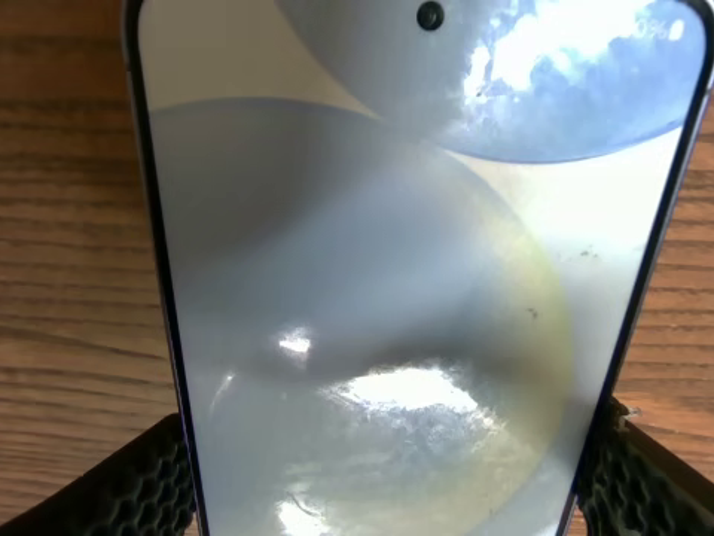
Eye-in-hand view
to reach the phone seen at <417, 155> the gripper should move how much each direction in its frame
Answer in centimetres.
0.8 right, then 5.7 up, then 0.3 back
